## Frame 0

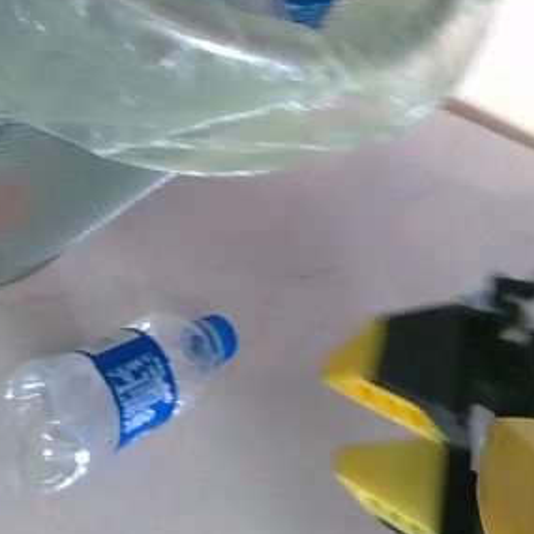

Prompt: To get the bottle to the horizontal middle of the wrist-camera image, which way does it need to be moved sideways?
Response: Right.

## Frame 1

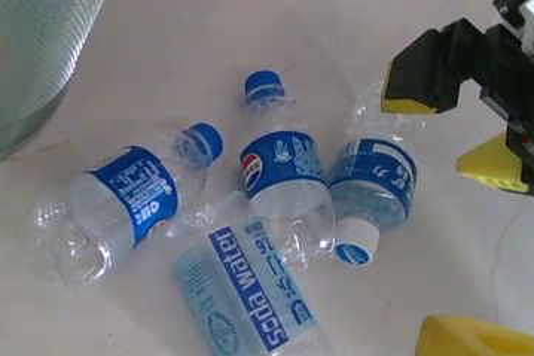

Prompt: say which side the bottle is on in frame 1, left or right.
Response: Left.

